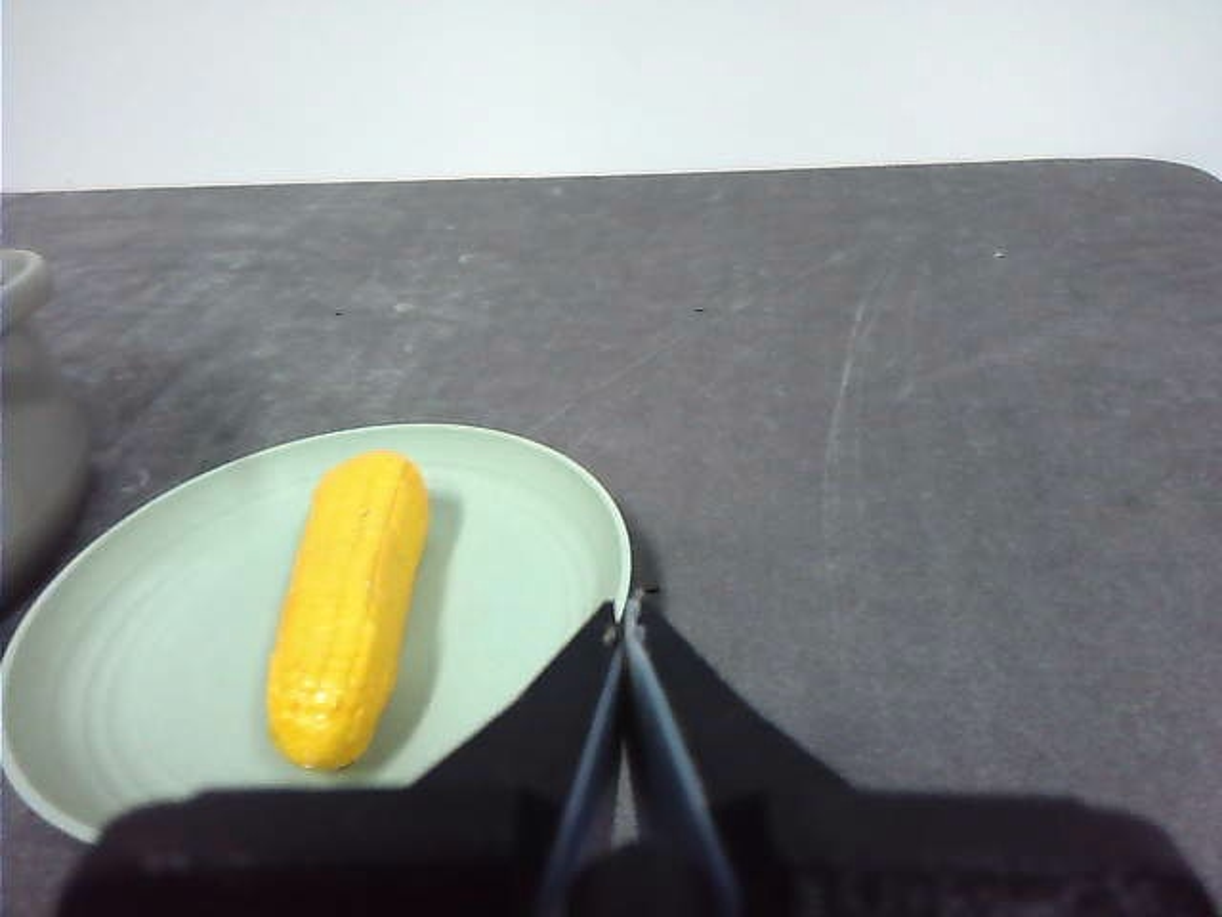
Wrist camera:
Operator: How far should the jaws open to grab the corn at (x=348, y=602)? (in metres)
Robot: approximately 0.038 m
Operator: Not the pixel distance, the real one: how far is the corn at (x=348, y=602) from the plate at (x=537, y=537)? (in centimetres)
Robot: approximately 8.6 cm
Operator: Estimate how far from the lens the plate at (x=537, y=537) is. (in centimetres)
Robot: approximately 32.9 cm
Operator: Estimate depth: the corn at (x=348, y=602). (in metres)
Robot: approximately 0.260 m
